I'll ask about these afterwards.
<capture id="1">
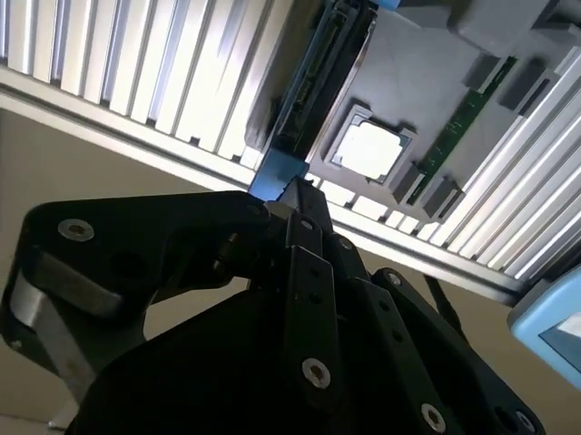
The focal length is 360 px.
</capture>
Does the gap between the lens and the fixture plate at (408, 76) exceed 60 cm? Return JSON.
{"estimate": false}
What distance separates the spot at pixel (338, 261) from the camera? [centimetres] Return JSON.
{"estimate_cm": 11.6}
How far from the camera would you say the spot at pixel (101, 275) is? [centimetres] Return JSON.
{"estimate_cm": 6.7}
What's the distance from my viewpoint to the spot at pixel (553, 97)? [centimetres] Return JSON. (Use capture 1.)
{"estimate_cm": 29.5}
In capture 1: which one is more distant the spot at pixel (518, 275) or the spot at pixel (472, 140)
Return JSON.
{"estimate": "spot at pixel (518, 275)"}
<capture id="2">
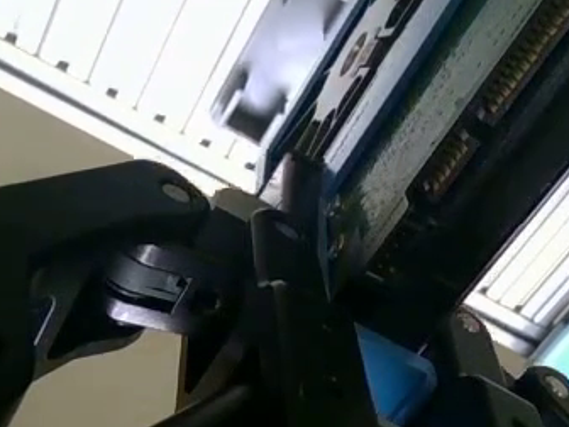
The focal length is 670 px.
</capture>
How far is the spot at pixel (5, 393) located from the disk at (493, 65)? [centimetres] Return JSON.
{"estimate_cm": 8.7}
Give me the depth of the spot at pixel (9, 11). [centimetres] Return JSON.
{"estimate_cm": 50.8}
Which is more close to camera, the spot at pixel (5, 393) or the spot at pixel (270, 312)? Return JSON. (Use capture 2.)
{"estimate": "spot at pixel (5, 393)"}
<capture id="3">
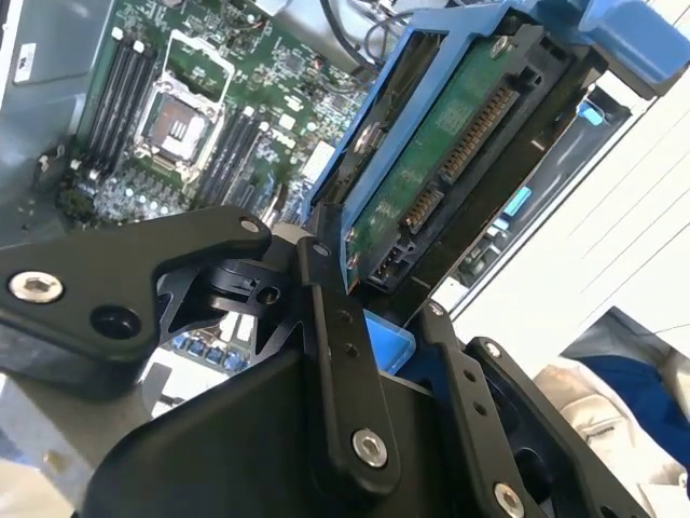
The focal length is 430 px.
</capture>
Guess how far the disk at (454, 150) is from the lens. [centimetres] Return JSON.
{"estimate_cm": 10.9}
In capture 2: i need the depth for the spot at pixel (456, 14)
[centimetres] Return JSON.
{"estimate_cm": 13.4}
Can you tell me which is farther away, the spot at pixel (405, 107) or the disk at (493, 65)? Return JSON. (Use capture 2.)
{"estimate": "spot at pixel (405, 107)"}
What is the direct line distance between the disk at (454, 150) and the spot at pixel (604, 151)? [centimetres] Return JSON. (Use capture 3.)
{"estimate_cm": 28.3}
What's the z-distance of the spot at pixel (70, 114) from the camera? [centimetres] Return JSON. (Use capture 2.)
{"estimate_cm": 54.0}
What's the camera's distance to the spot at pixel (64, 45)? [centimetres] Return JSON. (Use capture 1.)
{"estimate_cm": 28.6}
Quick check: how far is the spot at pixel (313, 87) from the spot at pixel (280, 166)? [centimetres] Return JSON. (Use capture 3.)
{"estimate_cm": 9.3}
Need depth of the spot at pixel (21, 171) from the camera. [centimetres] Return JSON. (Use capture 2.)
{"estimate_cm": 148.4}
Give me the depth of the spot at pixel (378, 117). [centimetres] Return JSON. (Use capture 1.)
{"estimate_cm": 30.1}
